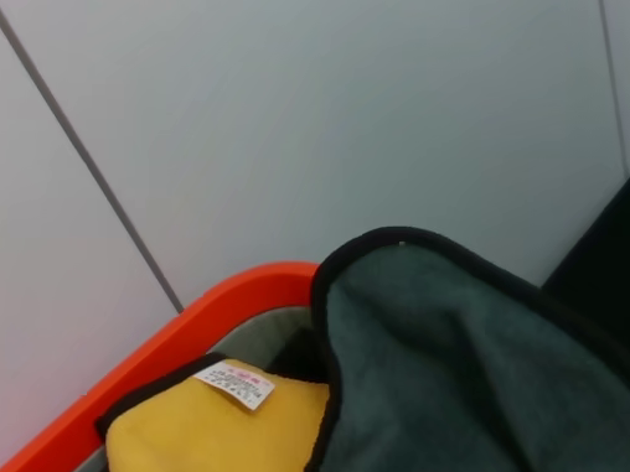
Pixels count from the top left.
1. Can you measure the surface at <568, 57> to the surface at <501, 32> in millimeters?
85 millimeters
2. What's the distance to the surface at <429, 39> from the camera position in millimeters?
490 millimeters
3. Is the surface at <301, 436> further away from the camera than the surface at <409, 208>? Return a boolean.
False
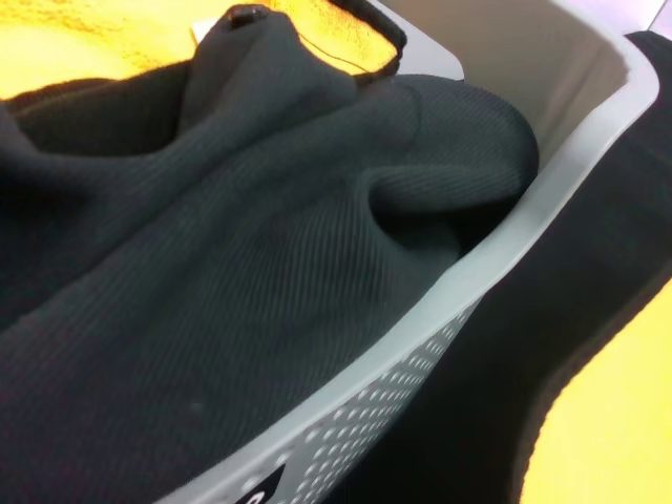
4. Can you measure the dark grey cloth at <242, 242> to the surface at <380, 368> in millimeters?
39 millimeters
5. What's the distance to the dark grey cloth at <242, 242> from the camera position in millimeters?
130 millimeters
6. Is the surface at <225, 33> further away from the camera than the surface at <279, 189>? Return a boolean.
True
